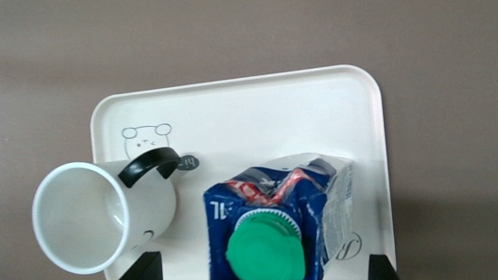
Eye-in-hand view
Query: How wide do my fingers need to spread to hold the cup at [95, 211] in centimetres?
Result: roughly 8.0 cm
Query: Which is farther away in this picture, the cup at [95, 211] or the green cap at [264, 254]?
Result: the cup
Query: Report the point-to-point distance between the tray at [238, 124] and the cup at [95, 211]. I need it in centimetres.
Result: roughly 16.9 cm
